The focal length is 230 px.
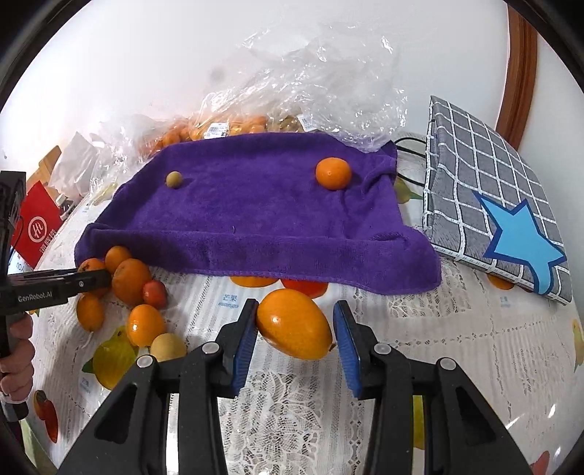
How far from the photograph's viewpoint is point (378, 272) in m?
0.15

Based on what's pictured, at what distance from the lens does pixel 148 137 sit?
13.33 inches

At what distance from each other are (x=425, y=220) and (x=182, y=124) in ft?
1.65

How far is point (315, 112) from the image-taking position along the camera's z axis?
11.27 inches

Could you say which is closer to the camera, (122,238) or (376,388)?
(376,388)

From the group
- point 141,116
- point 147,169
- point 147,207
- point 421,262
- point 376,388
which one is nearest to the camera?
point 376,388

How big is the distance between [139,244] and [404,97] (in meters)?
0.35

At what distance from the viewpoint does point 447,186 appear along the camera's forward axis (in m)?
0.22

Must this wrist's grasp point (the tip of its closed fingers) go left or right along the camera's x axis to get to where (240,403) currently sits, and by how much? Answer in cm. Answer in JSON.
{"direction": "left", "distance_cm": 3.7}

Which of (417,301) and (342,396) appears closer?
(342,396)

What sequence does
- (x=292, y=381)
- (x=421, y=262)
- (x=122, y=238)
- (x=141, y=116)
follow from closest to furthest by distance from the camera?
(x=292, y=381) < (x=421, y=262) < (x=122, y=238) < (x=141, y=116)

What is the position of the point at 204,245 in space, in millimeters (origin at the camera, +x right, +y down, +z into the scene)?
(-71, -2, 161)

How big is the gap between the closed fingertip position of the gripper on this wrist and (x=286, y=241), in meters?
0.05

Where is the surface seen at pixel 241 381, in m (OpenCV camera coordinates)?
(-0.020, 0.049, 0.071)

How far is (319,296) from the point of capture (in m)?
0.17

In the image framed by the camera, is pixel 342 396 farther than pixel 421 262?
No

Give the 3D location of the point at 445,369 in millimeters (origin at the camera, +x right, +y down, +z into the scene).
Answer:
(53, 43, 59)

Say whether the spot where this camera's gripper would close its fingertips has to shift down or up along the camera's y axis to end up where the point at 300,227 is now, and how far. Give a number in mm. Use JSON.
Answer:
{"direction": "up", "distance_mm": 56}

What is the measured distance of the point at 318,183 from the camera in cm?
24.7

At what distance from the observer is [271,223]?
0.695ft

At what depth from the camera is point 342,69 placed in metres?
0.24

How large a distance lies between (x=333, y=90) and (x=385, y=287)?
29.8cm

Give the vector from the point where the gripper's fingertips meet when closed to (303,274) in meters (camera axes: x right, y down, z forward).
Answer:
(0.004, -0.017, 0.039)

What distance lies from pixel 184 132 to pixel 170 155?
0.14 meters

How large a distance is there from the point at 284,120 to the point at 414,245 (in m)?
0.30

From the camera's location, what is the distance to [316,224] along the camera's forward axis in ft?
0.67

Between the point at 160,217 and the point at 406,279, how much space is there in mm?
266
